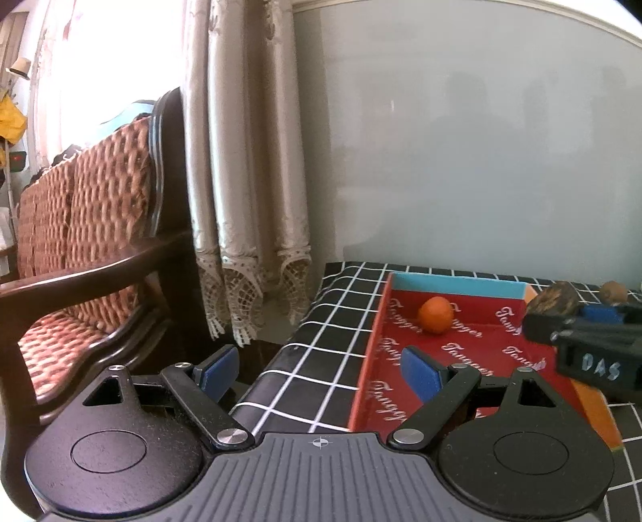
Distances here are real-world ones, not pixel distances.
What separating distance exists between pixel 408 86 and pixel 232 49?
30.5cm

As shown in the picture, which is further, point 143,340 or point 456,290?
point 143,340

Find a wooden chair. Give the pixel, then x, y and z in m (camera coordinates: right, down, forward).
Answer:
[80, 257], at (-0.665, -0.057, 0.633)

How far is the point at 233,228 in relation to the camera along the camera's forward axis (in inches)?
18.30

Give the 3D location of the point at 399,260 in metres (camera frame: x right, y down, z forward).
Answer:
(0.145, -0.033, 0.544)

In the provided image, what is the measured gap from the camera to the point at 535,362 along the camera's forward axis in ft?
0.767

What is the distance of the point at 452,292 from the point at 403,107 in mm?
341

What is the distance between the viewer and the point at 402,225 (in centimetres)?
52.2

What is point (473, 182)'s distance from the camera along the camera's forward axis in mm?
450

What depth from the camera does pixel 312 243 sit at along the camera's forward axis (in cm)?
59.6

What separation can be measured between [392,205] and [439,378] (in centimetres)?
45.8

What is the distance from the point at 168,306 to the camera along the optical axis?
0.550 meters

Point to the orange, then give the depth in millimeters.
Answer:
(435, 315), 291 millimeters

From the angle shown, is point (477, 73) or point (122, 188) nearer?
point (477, 73)

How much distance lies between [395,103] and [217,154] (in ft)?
1.028

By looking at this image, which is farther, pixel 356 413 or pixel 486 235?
pixel 486 235

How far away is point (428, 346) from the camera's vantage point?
28.7 cm

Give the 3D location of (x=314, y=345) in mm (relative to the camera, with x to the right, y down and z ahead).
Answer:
(-7, 69, 303)

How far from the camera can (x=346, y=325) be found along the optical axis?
0.338m
